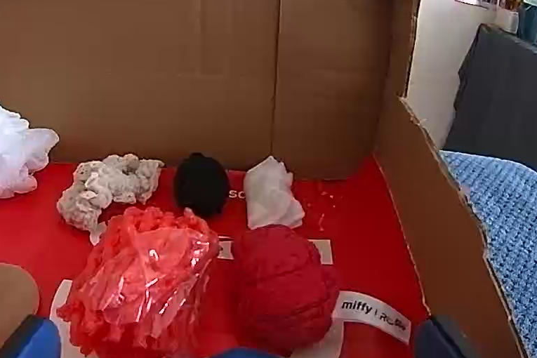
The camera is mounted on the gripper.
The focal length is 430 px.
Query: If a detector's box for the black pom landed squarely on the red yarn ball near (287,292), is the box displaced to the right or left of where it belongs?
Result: right
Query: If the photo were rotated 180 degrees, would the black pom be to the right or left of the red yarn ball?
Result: right
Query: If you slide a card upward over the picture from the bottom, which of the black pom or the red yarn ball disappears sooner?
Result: the red yarn ball
